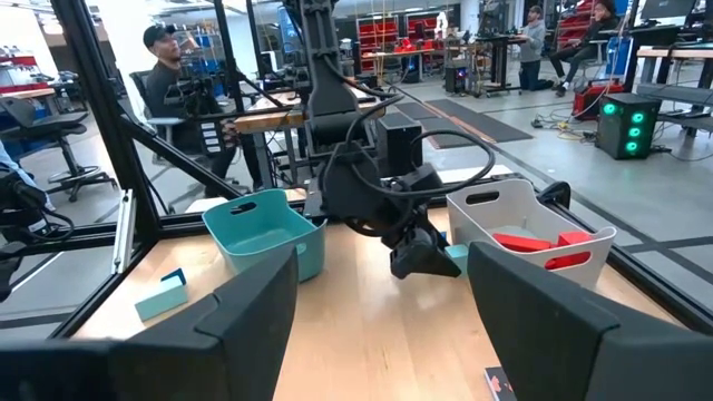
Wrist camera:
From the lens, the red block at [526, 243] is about 476 millimeters away.
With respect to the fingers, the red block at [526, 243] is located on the right.
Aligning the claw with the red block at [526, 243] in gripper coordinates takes 216 millimeters to the right and 168 millimeters down.
